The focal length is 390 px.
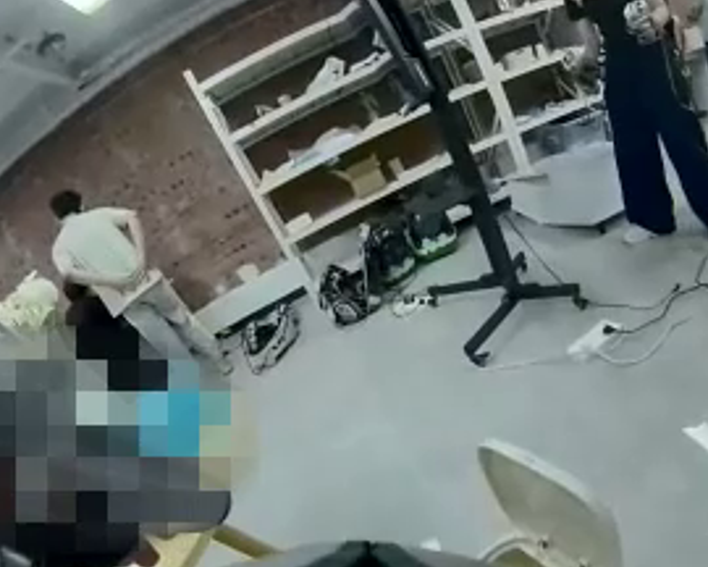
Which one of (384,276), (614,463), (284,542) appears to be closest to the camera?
(614,463)

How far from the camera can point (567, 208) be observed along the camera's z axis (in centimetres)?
225.9

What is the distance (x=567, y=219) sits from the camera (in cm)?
228.9

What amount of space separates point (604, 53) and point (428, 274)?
65.71 inches

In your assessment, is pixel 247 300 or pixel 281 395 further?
pixel 247 300

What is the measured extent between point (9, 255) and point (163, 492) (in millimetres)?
4558

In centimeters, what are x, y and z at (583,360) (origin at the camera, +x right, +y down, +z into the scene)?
(82.3, 25.7, 128.0)

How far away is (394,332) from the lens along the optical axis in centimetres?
220.1

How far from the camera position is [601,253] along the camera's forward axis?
73.92 inches

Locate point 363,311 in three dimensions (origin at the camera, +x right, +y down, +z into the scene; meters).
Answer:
(0.059, 0.174, 2.543)

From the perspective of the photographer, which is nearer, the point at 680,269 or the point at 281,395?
the point at 680,269

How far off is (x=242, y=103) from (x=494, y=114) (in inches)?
85.12

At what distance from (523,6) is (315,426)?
3446 millimetres

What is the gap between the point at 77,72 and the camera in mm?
2998

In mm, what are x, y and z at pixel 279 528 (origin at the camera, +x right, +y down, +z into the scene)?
(-276, 864, 1234)

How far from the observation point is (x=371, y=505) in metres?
1.16

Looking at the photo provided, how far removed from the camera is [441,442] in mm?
1272

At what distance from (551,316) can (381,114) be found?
2.33 m

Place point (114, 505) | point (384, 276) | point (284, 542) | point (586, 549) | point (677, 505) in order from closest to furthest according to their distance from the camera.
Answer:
point (114, 505) → point (586, 549) → point (677, 505) → point (284, 542) → point (384, 276)

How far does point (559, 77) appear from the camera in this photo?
335.7cm

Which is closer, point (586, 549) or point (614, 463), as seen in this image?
point (586, 549)

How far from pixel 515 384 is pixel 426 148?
2.58 meters

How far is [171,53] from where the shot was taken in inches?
122.19
